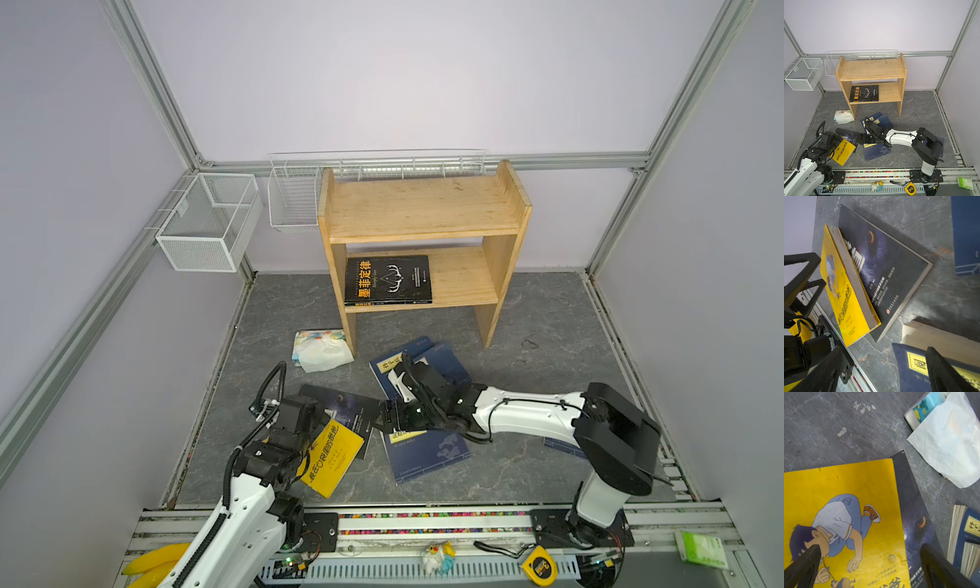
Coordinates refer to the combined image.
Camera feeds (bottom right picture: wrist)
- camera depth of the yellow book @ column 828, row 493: 106 millimetres
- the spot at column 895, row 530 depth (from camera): 132 millimetres
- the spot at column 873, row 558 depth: 124 millimetres
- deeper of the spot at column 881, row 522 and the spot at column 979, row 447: the spot at column 979, row 447
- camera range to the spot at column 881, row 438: 176 millimetres
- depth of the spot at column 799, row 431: 118 millimetres
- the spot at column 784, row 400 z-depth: 111 millimetres
